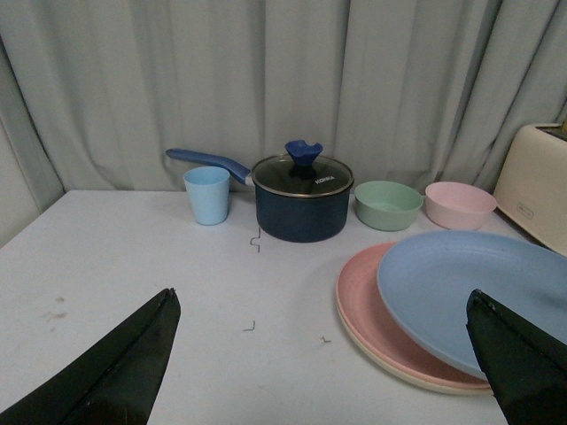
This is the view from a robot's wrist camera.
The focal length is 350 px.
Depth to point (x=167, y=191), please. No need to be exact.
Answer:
72 centimeters
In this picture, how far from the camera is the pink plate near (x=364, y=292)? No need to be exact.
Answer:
45 centimeters
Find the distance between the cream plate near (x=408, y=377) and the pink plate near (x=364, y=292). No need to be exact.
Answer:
12 centimeters
